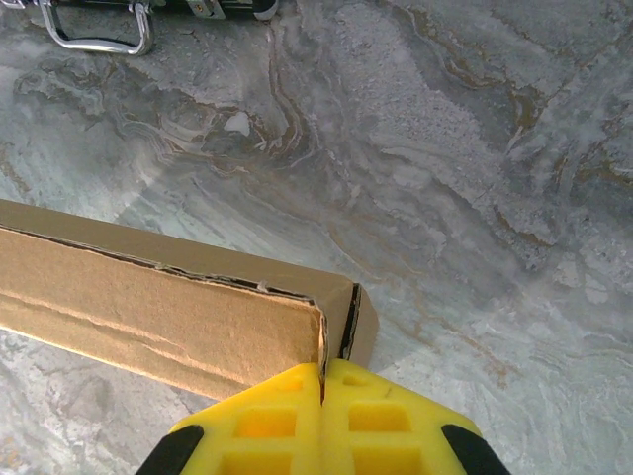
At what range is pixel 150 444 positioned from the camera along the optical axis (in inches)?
9.71

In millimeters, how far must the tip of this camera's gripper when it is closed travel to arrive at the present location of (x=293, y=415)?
24

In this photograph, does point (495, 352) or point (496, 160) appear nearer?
point (495, 352)

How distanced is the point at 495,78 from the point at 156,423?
1.050 feet

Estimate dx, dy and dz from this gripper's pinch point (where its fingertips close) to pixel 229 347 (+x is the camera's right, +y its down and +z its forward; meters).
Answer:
(-0.024, -0.007, 0.005)

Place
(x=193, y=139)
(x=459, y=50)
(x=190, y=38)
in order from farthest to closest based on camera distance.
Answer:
(x=190, y=38)
(x=193, y=139)
(x=459, y=50)

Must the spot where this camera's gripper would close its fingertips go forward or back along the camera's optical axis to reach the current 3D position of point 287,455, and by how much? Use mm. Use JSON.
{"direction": "back", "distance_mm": 36}

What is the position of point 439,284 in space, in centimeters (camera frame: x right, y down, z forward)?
(7.4, 2.8, 23.5)

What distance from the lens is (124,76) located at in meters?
0.321

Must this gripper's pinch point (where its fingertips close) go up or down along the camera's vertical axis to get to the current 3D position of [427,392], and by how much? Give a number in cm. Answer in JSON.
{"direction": "down", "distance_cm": 5.4}

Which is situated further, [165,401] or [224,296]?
[165,401]

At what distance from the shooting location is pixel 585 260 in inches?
8.76

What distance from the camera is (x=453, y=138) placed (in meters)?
0.255

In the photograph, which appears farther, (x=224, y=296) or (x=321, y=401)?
(x=224, y=296)

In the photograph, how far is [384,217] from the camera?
0.252 metres

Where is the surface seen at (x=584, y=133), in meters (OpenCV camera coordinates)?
(0.166, -0.066, 0.239)

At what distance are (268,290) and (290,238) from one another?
0.169 metres

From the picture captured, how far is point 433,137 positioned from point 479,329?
0.126 metres

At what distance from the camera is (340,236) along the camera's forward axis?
25.4 cm

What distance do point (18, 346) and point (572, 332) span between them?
0.371 metres

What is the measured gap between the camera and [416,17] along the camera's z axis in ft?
0.921

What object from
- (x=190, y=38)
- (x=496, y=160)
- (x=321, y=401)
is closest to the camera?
(x=321, y=401)

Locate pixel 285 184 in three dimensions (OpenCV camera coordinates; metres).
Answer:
(-0.023, -0.037, 0.270)

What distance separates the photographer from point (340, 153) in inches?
10.54

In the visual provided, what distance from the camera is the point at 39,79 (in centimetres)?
33.9

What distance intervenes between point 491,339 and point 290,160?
0.173m

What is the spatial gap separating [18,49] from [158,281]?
389 millimetres
